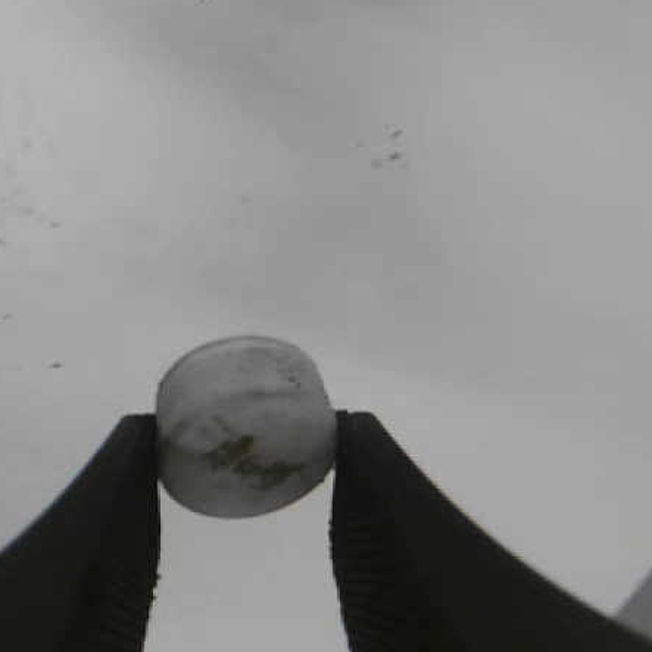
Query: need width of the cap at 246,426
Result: 2.8cm
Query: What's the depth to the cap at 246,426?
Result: 11.2cm
